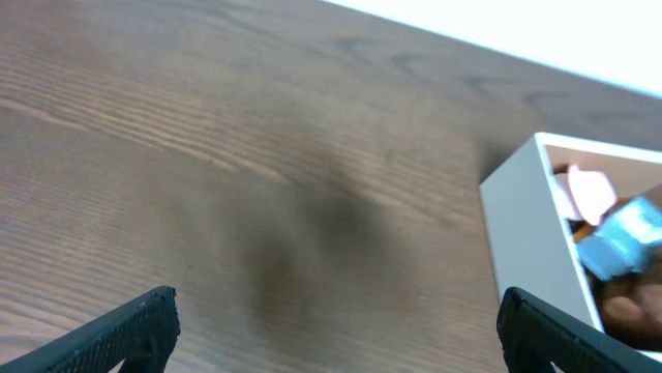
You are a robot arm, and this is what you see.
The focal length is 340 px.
In camera coordinates, pixel column 590, row 207 has a depth of 31 cm.
From the camera's viewpoint, the farther of pixel column 304, row 198 and pixel column 395, row 349 is pixel column 304, row 198.
From where the picture was taken, pixel column 560, row 351 is about 7 cm away.
